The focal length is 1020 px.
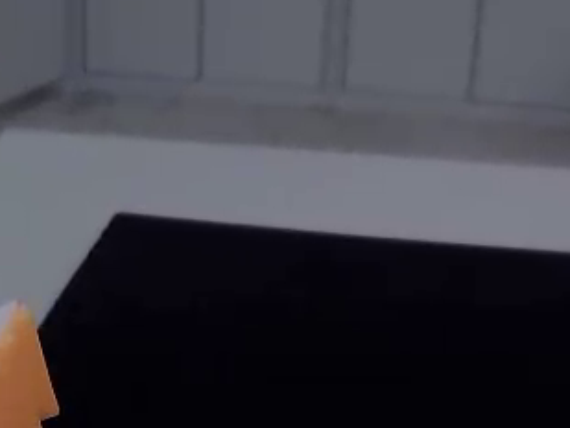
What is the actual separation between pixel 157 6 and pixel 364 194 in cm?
267.0

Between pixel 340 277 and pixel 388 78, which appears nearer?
pixel 340 277

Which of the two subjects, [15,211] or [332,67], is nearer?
[15,211]

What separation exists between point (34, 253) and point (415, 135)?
2615mm

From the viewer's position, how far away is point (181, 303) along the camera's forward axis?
2.615 feet

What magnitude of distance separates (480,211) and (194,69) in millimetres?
2715

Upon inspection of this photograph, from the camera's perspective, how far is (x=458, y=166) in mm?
1134

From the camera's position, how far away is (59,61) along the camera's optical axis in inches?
143.16

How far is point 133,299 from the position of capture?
795 mm

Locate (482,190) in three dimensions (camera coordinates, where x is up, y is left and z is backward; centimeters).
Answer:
(2.4, -21.0, -107.1)

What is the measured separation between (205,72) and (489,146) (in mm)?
1053

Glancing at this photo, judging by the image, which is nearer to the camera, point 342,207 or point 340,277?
point 340,277

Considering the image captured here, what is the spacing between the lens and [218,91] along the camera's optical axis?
144.76 inches

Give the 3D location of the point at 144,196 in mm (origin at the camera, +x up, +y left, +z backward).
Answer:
(17, 144, -1026)

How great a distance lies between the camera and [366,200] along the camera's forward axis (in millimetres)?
1033

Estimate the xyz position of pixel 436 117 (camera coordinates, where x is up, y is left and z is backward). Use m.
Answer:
(0.343, -0.535, -3.572)

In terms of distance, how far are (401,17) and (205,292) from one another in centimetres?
276.5

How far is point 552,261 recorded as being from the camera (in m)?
0.89

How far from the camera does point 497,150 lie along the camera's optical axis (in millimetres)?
3311

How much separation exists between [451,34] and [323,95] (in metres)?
0.51

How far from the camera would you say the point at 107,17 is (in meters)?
3.61

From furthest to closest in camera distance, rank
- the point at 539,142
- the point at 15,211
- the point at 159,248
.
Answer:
the point at 539,142, the point at 15,211, the point at 159,248

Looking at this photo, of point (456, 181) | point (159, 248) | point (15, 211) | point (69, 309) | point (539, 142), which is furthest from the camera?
point (539, 142)
